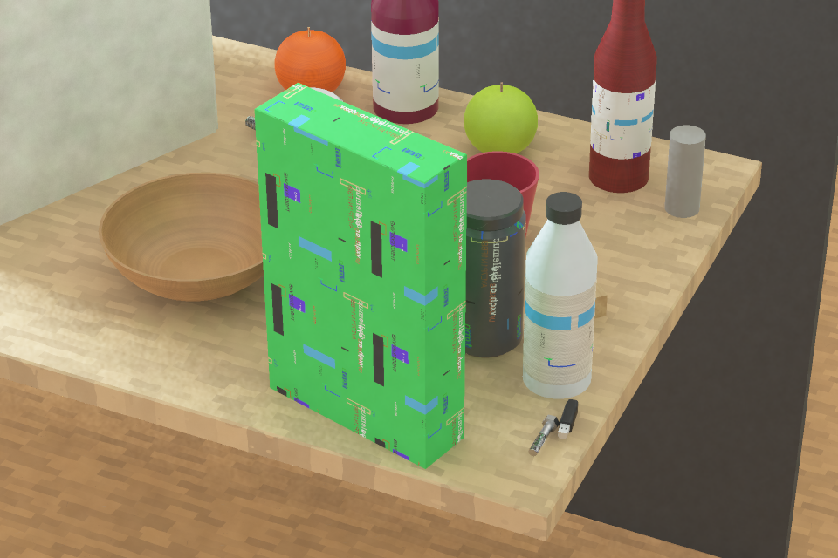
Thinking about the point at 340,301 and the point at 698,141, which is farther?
the point at 698,141

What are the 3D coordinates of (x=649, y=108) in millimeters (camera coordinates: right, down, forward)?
(223, -166, 2141)

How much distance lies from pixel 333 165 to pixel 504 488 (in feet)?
1.020

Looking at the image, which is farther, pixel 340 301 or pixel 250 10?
pixel 250 10

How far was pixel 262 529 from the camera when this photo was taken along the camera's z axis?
9.875 ft

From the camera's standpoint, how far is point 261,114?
5.795 ft

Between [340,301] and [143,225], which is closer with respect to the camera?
[340,301]

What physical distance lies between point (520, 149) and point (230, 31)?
2.359 ft

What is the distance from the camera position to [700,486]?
2.907 metres

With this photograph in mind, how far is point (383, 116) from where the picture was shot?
229.7cm

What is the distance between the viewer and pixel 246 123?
2.273 m

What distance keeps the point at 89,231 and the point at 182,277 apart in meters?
0.128

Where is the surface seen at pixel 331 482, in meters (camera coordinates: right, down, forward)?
(-0.123, 0.285, 3.088)

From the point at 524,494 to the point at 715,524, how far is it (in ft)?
3.812

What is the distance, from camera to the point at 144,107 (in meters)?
2.200

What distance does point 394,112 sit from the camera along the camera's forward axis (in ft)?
7.502

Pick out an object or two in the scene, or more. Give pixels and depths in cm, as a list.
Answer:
- cylinder (684, 171): 211.8 cm
- bolt (544, 433): 187.1 cm

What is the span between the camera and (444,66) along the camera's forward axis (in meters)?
2.710
